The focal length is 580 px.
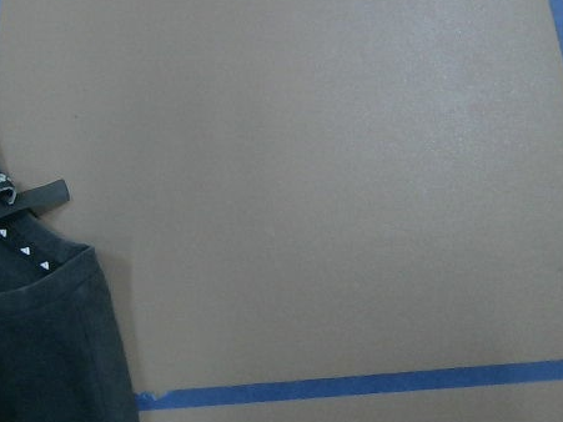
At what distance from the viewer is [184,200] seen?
1.180 ft

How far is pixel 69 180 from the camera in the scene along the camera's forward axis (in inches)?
14.86

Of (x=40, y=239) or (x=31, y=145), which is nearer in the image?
(x=40, y=239)

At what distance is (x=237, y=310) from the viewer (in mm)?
333

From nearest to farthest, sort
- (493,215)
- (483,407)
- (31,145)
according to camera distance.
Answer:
(483,407)
(493,215)
(31,145)

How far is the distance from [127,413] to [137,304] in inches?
2.38

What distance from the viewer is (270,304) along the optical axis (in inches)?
13.06

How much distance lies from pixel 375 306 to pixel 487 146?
117mm

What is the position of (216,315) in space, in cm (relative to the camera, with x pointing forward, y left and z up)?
(33.4, 3.7, -6.0)

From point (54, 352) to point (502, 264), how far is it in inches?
10.23

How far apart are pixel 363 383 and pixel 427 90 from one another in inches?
7.12

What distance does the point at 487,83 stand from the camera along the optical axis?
0.35m

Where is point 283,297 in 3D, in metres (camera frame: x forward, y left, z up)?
(0.332, -0.002, -0.049)

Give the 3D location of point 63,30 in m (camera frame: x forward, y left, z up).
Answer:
(0.416, 0.158, 0.130)

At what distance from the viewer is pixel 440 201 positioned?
0.34 meters

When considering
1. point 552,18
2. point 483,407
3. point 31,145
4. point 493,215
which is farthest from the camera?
point 31,145

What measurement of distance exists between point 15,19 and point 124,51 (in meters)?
0.10

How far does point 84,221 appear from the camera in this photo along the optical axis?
0.37m

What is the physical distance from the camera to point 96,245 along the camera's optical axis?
0.36m

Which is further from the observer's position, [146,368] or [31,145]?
[31,145]

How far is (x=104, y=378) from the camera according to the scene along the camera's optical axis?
0.33 metres

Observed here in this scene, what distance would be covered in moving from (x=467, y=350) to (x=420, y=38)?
19.7 centimetres

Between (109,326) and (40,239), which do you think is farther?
(40,239)
